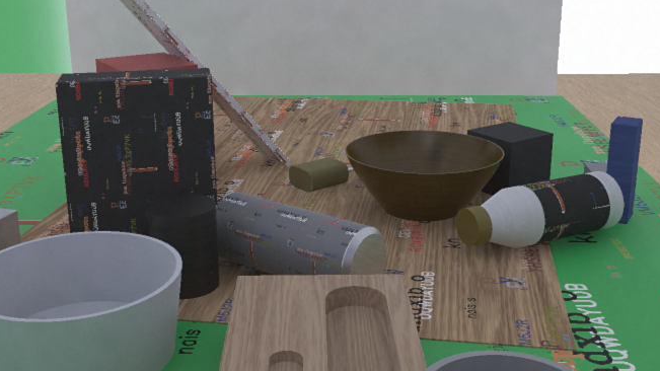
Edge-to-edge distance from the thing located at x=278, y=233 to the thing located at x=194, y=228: 0.8 cm
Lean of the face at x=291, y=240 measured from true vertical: 31 deg
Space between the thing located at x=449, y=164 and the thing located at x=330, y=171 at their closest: 3.8 cm
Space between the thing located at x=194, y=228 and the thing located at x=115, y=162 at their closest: 2.9 cm
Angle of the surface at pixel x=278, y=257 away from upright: 2 deg
